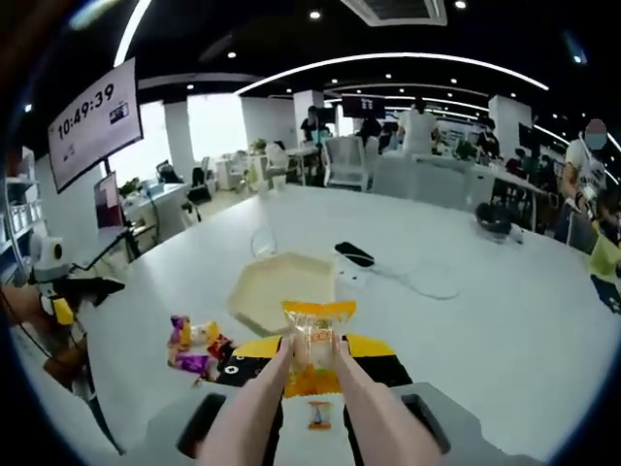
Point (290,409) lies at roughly 0.2 m from the camera.
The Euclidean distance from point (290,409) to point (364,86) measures 6.5 m.
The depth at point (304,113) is 5.5 m.
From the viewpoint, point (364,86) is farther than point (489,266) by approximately 4.1 m.
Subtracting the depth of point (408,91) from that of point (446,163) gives -3.4 m.
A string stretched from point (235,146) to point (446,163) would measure 5.3 m.
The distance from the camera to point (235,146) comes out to 4.9 m.
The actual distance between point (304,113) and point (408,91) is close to 3.3 m.
